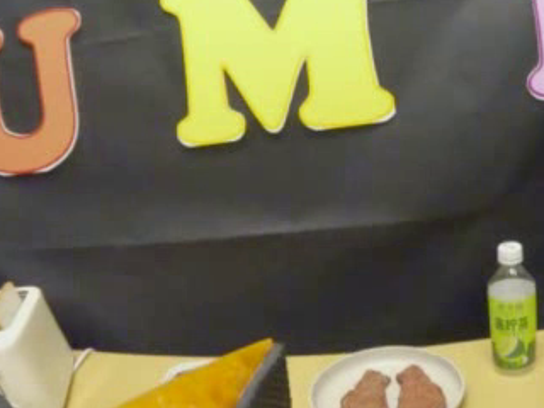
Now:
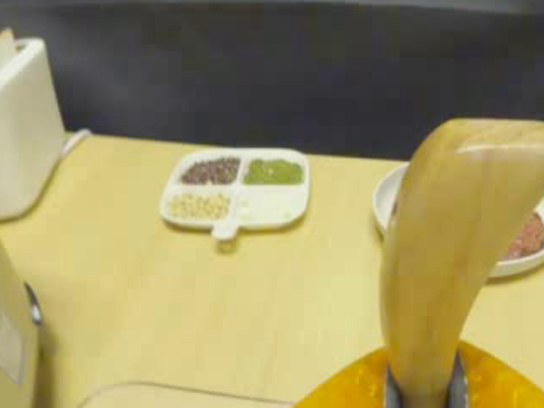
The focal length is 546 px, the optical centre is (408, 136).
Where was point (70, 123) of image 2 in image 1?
[75, 344]
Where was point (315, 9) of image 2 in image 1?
[247, 238]
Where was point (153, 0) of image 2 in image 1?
[119, 241]
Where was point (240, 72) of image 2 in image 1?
[201, 292]
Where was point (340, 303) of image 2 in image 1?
out of view
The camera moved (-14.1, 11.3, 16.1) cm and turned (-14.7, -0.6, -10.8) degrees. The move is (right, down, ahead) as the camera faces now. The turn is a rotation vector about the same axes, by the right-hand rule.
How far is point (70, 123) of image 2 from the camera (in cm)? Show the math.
In image 1: (75, 344)
Lens distortion: too large to triangulate
Estimated depth ~ 76.9 cm
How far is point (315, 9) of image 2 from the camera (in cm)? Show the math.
In image 1: (247, 238)
Lens distortion: too large to triangulate
Estimated depth ~ 72.2 cm
